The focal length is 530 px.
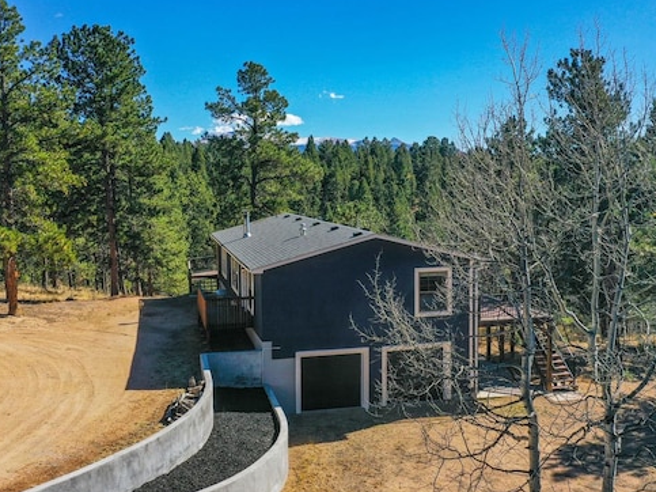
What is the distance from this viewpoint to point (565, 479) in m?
12.5

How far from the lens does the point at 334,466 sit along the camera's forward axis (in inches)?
487

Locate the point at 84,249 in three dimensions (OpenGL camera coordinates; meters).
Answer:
(-15.15, -0.20, -32.70)

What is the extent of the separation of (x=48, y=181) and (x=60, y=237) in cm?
234

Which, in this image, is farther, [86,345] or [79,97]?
[79,97]

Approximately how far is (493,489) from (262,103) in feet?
72.8

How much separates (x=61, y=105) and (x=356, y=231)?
12.3 metres

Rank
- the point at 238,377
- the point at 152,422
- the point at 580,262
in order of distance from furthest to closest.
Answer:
the point at 580,262 > the point at 238,377 > the point at 152,422

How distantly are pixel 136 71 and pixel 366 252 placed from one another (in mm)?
16616

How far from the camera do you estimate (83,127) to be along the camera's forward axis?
21988 millimetres

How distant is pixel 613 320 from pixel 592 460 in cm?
807

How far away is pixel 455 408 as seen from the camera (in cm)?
1591

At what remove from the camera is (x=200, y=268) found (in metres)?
43.6

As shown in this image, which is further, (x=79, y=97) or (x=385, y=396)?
(x=79, y=97)

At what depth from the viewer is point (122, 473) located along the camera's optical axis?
31.4 feet

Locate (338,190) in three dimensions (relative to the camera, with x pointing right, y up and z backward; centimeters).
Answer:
(128, 667, -6423)

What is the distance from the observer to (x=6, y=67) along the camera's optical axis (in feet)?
59.9

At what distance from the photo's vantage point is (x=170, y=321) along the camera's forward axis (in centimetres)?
2072

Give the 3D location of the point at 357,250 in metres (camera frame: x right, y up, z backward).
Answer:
(0.85, -0.13, -15.34)

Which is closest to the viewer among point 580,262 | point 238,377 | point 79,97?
point 238,377

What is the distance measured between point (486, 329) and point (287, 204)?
13833 millimetres

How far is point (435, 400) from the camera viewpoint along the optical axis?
16641mm

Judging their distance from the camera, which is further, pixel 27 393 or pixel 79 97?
pixel 79 97
